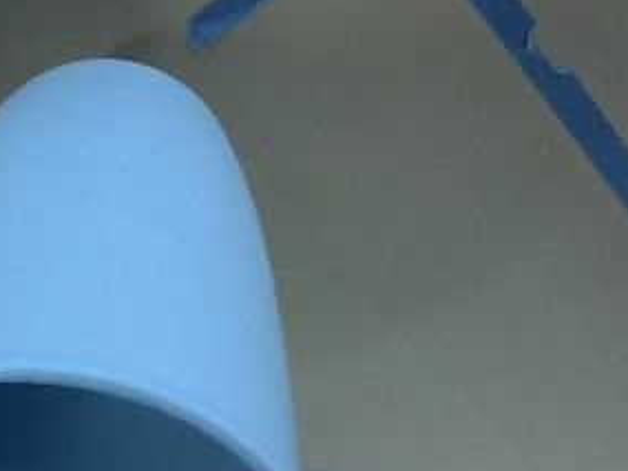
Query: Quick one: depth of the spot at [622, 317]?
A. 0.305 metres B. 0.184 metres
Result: A
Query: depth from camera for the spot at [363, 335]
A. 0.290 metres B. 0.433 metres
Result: A
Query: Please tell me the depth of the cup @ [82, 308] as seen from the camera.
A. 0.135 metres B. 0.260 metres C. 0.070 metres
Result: A
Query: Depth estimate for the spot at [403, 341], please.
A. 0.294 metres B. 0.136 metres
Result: A
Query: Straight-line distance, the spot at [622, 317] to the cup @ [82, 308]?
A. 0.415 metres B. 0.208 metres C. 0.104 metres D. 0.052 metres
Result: B
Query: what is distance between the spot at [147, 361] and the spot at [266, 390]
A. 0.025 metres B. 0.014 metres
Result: A
